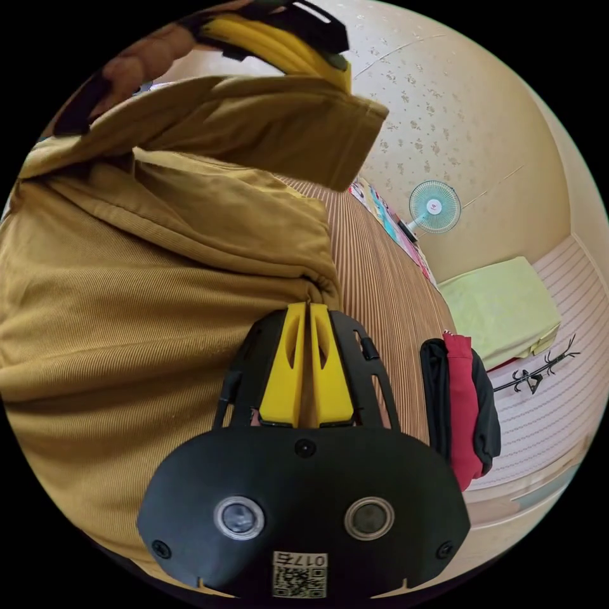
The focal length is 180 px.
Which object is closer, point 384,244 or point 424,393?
point 424,393

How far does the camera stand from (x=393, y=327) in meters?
0.366

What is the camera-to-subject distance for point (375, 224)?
2.280 ft

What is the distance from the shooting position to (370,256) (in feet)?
1.468

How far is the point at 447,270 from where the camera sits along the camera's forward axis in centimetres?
204.2

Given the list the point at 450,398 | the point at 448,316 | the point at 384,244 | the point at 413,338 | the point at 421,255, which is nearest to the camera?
the point at 450,398

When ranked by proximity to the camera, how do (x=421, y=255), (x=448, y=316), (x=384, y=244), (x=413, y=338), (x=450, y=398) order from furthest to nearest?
(x=421, y=255) → (x=448, y=316) → (x=384, y=244) → (x=413, y=338) → (x=450, y=398)

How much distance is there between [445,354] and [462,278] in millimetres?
2681

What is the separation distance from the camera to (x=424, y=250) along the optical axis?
1886 mm

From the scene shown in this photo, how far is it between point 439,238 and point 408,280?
174.2cm

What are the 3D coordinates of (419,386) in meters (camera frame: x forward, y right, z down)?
(0.360, 0.280, 0.183)

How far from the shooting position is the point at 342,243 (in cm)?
37.1

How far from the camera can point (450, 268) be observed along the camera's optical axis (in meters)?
2.003

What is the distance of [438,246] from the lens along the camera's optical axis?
1772mm

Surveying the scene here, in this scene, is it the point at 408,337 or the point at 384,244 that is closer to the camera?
the point at 408,337

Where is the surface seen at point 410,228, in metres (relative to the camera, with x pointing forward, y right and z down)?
(1.439, 1.029, -0.803)

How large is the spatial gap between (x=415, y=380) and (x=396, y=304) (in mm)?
201

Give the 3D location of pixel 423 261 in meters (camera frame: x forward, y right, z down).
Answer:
(1.254, 0.987, -0.415)

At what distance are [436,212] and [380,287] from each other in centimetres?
144.1

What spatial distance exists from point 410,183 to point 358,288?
5.862ft

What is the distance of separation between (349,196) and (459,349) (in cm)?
69.4

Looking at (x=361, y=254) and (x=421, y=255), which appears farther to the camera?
(x=421, y=255)

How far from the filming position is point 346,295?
28.6cm
